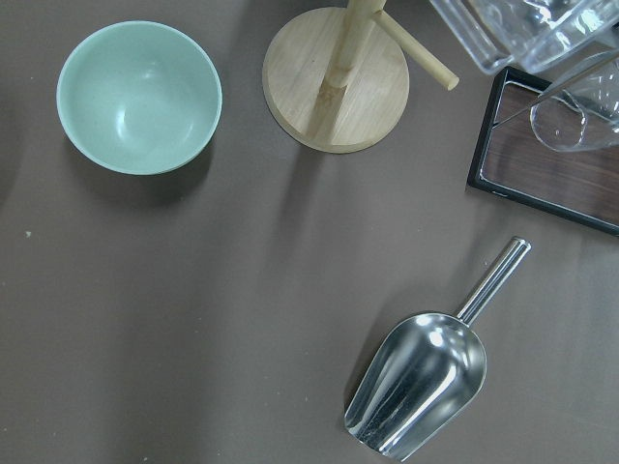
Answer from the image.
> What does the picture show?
A pale green bowl, a wooden stand with a peg, a shiny metal scoop, a dark-rimmed tray and some clear items are on a grey-brown surface.
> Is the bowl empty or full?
The bowl is empty.
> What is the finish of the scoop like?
It is smooth, shiny and reflective.
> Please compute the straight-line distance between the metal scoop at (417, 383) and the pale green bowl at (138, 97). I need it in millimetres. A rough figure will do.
376 mm
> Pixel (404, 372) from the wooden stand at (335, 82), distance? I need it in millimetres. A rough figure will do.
283 mm
